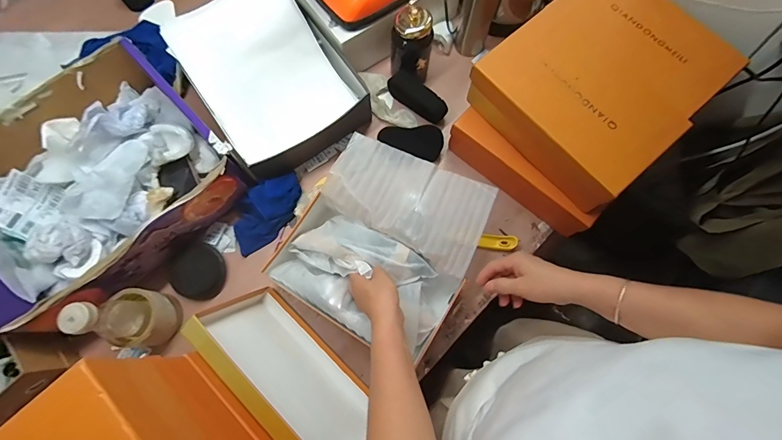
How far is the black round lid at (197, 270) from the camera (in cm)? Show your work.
Opposite edges: (197, 241), (197, 301)
True span: about 10.6 cm
Span in the image = 301 - 241 = 60 px
Focal length: about 380 px
Depth = focal length * true span / span in the image = 380 * 10.6 / 60 = 67.1 cm
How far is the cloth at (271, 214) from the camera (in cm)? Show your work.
Opposite edges: (233, 230), (301, 191)
True span: about 14.1 cm
Span in the image = sqrt((301 - 233)^2 + (230 - 191)^2) = 78 px
Depth = focal length * true span / span in the image = 380 * 14.1 / 78 = 68.7 cm
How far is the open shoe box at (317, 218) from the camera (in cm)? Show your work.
Opposite edges: (283, 234), (440, 329)
True span: about 30.8 cm
Span in the image = sqrt((440 - 283)^2 + (329 - 234)^2) = 184 px
Depth = focal length * true span / span in the image = 380 * 30.8 / 184 = 63.6 cm
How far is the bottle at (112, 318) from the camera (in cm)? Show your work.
Opposite edges: (57, 314), (182, 321)
True span: about 18.5 cm
Span in the image = sqrt((182 - 57)^2 + (321 - 314)^2) = 125 px
Depth = focal length * true span / span in the image = 380 * 18.5 / 125 = 56.2 cm
